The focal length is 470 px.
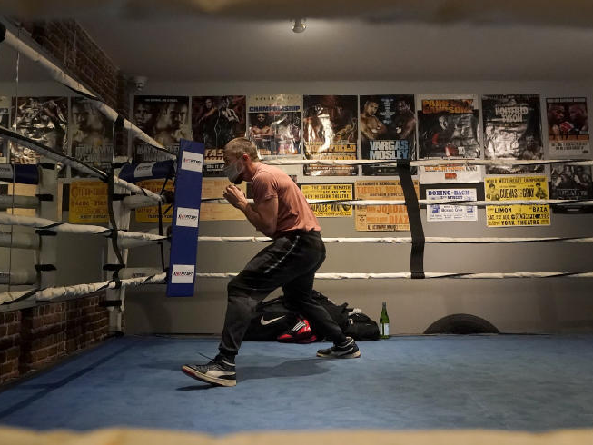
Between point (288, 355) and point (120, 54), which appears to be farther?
point (120, 54)

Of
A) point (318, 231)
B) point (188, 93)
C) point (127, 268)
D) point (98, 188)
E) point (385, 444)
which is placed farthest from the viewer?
point (188, 93)

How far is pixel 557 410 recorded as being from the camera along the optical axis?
148 cm

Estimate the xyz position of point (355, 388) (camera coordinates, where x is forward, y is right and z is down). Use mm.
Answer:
(1840, 234, 655)

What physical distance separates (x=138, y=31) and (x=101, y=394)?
2.71m

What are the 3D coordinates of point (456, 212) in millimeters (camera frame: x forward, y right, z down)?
(4167, 1437, -86)

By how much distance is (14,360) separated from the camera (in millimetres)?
2317

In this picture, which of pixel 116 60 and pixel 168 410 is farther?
pixel 116 60

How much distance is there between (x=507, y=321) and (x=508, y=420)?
9.90 ft

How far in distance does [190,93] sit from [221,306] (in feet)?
6.51

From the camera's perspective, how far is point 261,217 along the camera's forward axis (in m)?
2.30

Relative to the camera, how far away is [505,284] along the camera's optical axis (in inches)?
165

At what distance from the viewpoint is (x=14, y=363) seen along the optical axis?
2307mm

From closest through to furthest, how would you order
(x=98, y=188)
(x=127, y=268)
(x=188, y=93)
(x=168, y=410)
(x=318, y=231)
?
(x=168, y=410) < (x=318, y=231) < (x=127, y=268) < (x=98, y=188) < (x=188, y=93)

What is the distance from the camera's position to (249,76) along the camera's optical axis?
4.31m

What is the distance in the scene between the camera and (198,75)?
428cm

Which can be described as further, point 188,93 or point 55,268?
point 188,93

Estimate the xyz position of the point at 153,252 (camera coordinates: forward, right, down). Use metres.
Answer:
(4.17, -1.27, 0.26)

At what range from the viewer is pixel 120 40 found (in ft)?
11.9

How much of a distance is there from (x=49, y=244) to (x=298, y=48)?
7.82 feet

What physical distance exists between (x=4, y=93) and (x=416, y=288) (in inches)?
130

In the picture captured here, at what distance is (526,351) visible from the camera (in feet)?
8.32

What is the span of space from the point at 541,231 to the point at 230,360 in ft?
11.1
